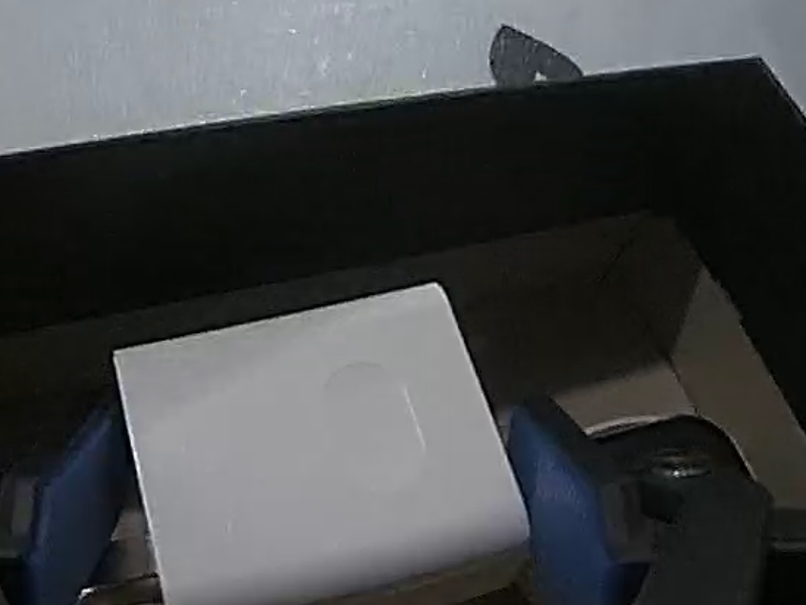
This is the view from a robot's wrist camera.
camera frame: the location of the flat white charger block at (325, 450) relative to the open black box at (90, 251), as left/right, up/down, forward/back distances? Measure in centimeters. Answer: right 3.5, then down 2.0, then back 3.9
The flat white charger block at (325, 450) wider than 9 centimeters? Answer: no
